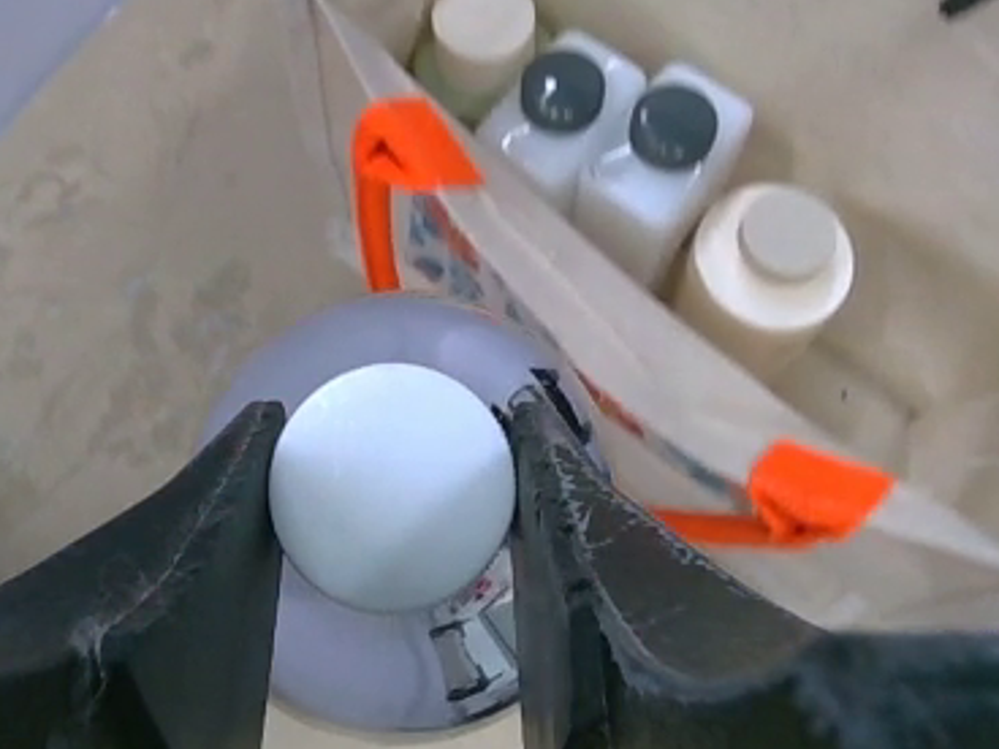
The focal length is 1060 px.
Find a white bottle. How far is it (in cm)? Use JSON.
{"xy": [560, 118], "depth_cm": 43.9}
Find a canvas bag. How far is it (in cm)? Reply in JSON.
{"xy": [902, 489], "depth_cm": 33.5}
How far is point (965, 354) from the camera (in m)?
0.495
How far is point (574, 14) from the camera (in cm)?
51.1
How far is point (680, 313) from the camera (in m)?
0.498
